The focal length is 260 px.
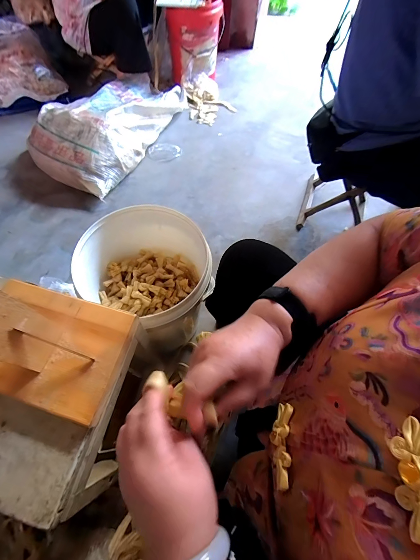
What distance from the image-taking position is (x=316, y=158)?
2.835 feet

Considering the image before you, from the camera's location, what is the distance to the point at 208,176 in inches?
48.07

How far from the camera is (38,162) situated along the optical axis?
1095 millimetres

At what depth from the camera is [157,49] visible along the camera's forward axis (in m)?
1.53

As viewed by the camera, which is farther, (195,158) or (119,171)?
(195,158)

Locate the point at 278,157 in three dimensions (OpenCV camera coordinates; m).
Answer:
(0.351, -0.637, 1.351)

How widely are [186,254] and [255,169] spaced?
75.9 cm

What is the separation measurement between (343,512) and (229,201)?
109.9cm

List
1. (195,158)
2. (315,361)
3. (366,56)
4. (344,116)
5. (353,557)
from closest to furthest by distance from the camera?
(353,557), (315,361), (366,56), (344,116), (195,158)

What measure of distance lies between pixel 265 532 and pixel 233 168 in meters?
1.29

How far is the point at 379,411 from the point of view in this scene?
0.18 metres

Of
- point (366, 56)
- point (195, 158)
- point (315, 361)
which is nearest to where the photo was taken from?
point (315, 361)

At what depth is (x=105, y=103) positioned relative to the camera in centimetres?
122.6

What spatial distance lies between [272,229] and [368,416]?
957 mm

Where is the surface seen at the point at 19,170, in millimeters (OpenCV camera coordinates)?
(-949, -542, 1243)

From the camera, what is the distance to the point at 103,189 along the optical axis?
1.07 metres

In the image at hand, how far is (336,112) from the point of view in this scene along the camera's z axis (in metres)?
0.70

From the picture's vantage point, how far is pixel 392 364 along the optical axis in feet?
0.61

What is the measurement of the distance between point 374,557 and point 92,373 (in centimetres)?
29.8

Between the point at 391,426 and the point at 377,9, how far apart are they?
725 millimetres

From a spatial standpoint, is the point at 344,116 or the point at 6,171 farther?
the point at 6,171

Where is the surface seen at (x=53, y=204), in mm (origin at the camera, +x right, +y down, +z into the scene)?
(-695, -332, 1114)

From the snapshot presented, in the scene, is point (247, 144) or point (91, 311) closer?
point (91, 311)
